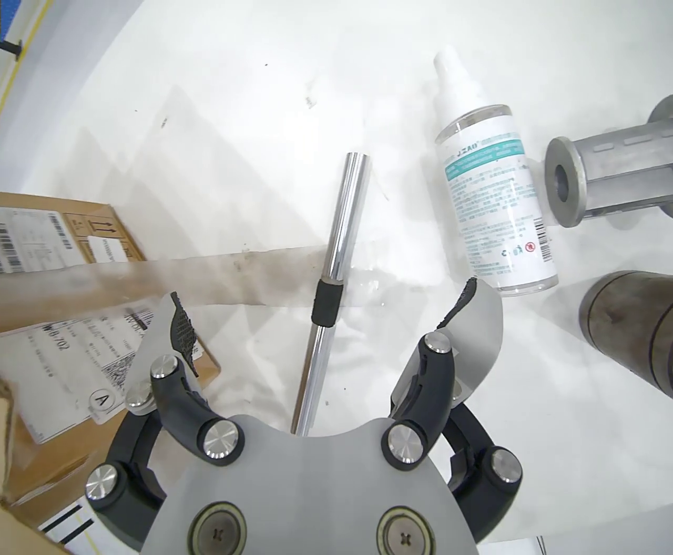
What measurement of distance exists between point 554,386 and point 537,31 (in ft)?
0.732

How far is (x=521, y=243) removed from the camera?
0.117m

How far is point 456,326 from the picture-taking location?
77 mm

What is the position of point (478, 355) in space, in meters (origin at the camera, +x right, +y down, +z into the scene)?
(0.048, 0.025, 0.074)

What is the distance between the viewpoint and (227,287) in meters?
0.236

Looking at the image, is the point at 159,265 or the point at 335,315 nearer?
the point at 335,315

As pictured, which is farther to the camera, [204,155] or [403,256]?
[204,155]

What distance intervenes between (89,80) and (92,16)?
93mm

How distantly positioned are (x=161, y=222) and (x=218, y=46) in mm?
176

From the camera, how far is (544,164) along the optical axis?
14.2 centimetres

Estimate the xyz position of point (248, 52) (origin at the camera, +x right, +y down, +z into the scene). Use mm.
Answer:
(-61, -188, 209)

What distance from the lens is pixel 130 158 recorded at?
0.892 feet

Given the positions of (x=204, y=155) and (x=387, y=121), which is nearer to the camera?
(x=387, y=121)

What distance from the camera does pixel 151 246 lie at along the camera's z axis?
0.884 feet

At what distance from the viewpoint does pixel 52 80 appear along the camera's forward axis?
327 mm

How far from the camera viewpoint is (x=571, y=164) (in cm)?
10.3

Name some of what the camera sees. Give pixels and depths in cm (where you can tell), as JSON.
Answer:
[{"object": "thin metal rod", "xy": [344, 221], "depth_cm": 18.8}, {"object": "flanged metal cylinder", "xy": [604, 173]}, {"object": "dark metal cylinder", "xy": [631, 336]}, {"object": "white spray bottle", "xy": [494, 210], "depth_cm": 12.1}]

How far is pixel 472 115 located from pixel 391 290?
0.115 m
